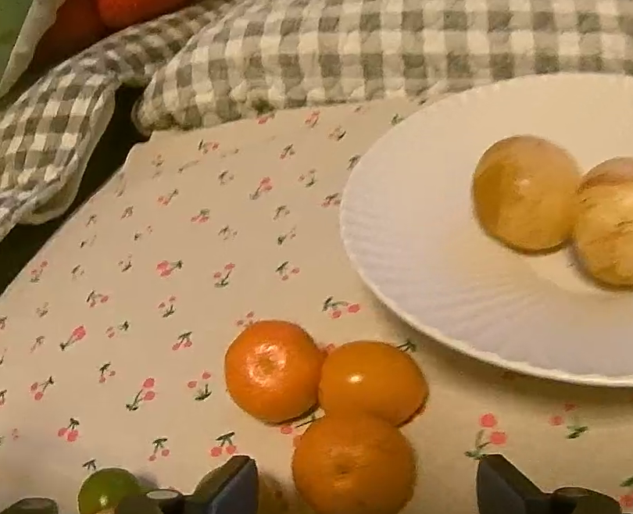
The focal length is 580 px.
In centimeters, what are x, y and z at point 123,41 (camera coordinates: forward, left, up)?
(51.0, 18.6, 21.0)

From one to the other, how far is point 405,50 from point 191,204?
17.5 centimetres

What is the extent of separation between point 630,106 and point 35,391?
340 millimetres

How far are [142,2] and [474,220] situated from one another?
0.472 m

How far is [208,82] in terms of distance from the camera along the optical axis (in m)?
0.426

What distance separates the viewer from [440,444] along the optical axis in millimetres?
189

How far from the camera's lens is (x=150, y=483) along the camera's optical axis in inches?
8.19

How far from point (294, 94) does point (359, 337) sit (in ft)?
0.779

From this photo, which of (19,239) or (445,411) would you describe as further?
(19,239)

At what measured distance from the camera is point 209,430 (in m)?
0.222

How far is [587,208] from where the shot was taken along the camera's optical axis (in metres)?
0.196

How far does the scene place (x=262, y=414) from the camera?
207mm

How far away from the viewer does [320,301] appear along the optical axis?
0.857ft

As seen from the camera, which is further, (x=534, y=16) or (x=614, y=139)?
(x=534, y=16)

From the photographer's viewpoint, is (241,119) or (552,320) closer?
(552,320)

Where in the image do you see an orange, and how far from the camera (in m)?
[352, 466], 0.162 m

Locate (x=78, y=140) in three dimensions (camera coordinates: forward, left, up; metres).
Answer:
(0.407, 0.179, 0.091)

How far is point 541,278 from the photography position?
0.740 feet
